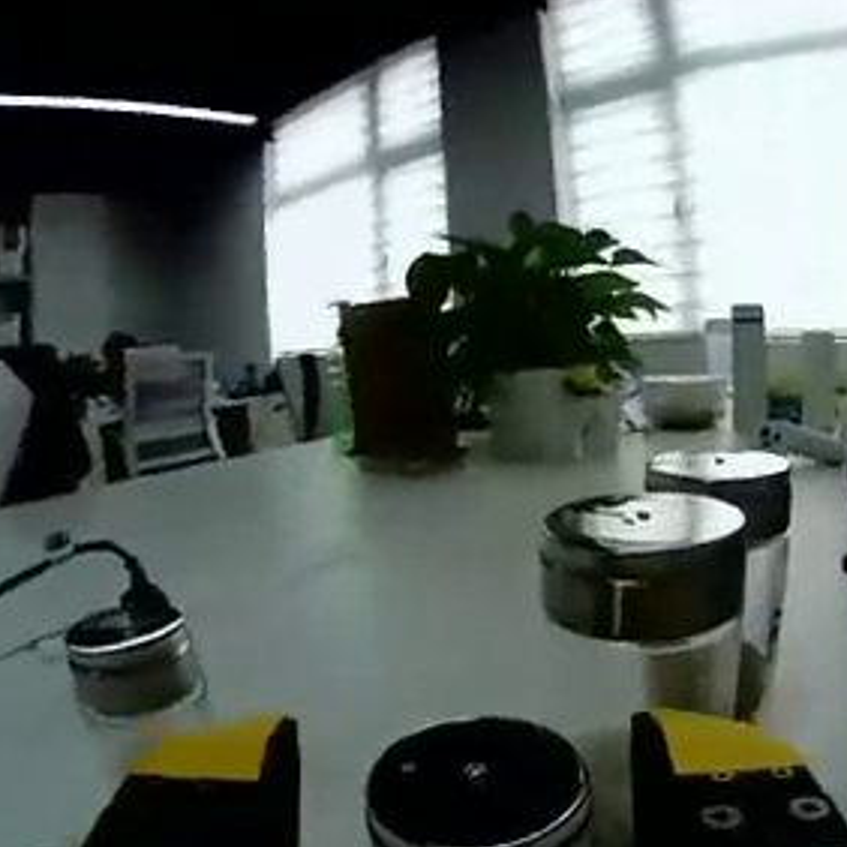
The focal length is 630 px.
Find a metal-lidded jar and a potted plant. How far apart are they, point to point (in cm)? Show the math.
Metal-lidded jar: at (473, 800), depth ≈ 10.1 cm
Potted plant: at (533, 304), depth ≈ 90.1 cm
Difference across the image ≈ 27.7 cm
Depth difference = 90.1 − 10.1 = 80.0 cm
Total distance = √(difference across the image² + depth difference²) = √(27.7² + 80.0²) = 84.7 cm
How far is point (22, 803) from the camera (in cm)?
18.6
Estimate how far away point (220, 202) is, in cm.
444.0
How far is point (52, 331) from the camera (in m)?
4.135
